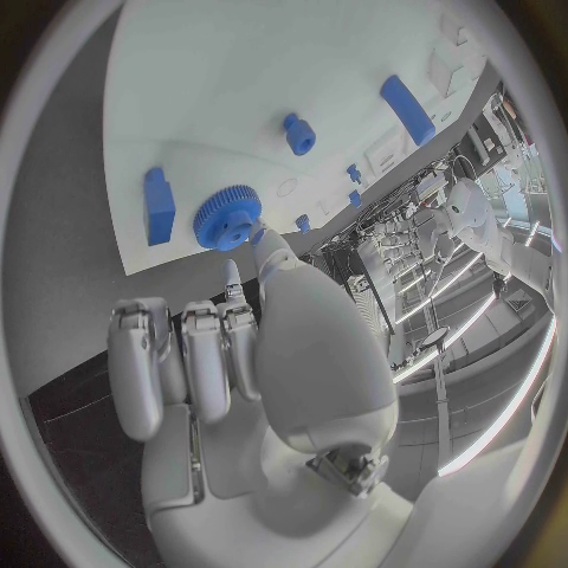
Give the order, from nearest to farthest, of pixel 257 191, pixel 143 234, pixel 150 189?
pixel 150 189
pixel 143 234
pixel 257 191

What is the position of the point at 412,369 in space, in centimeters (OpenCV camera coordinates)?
(201.4, 104.1, 178.0)

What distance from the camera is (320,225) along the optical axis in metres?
0.353

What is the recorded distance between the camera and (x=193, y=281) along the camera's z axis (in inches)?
9.40

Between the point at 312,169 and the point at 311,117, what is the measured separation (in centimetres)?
6.8

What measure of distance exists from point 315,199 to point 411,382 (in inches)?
156.63

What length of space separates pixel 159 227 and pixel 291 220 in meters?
0.195

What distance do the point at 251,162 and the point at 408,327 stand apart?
5.016m

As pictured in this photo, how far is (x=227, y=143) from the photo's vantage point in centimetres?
6.0

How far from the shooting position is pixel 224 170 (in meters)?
0.088

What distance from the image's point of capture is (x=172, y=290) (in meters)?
0.212

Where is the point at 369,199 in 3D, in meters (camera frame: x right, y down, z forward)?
(0.273, -0.204, 0.410)

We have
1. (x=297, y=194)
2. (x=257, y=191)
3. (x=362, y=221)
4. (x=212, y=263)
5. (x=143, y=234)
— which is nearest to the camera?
(x=143, y=234)

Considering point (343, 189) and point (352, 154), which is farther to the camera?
point (343, 189)

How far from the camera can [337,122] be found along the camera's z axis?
0.082 metres

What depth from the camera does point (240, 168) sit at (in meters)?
0.095

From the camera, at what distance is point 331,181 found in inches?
7.23

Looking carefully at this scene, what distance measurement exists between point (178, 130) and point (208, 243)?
0.287 ft

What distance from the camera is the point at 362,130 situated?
10.6 cm

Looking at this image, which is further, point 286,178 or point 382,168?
point 382,168

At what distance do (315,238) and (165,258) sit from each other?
0.439m

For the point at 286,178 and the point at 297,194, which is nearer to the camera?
the point at 286,178

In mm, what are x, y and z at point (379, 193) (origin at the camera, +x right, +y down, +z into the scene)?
(310, -225, 407)
